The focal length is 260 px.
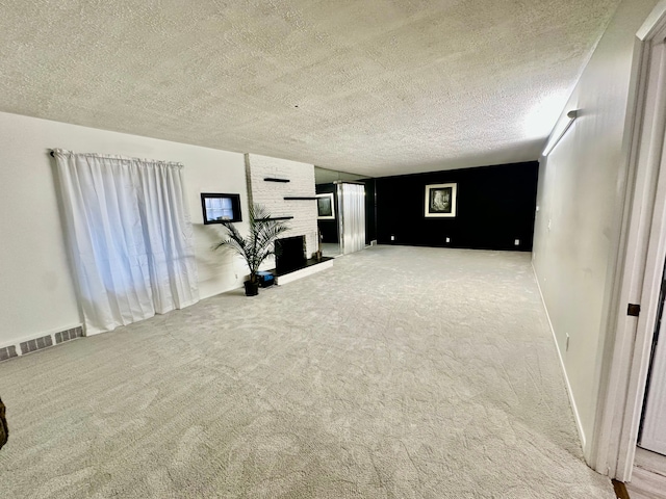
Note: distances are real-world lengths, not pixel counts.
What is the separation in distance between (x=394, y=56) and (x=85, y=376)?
134 inches

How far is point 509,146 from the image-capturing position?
4.45m

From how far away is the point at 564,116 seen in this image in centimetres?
255

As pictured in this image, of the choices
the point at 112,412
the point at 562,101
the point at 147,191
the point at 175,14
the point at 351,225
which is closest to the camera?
the point at 175,14

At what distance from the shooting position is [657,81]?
101cm

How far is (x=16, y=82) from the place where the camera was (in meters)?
1.82

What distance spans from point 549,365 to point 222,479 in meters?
2.45

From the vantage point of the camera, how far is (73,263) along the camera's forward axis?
2828mm

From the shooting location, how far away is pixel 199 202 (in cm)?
393

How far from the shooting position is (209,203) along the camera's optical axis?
13.3 ft

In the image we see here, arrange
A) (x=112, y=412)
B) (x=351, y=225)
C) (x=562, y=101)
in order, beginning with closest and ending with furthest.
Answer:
(x=112, y=412) < (x=562, y=101) < (x=351, y=225)

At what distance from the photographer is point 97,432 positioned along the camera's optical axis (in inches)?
63.5

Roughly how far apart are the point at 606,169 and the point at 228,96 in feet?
8.44

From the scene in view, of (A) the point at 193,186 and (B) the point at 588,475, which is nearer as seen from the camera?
(B) the point at 588,475

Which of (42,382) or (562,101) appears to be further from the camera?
(562,101)

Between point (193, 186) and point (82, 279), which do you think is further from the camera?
point (193, 186)

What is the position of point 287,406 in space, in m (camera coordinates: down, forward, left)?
(1.06, 1.76, 0.31)

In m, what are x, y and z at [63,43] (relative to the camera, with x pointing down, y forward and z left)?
(-1.12, 1.41, 1.45)

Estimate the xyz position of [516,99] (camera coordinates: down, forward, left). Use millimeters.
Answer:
(-1411, 2449, -1724)

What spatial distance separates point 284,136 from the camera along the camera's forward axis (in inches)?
136

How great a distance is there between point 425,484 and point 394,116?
2974mm

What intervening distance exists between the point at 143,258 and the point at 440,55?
377 cm

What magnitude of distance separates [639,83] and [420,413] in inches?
76.5
